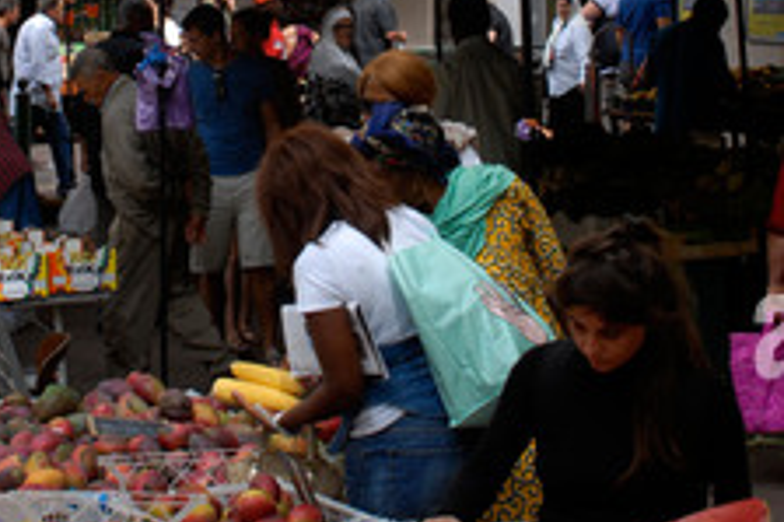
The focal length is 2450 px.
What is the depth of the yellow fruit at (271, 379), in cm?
626.0
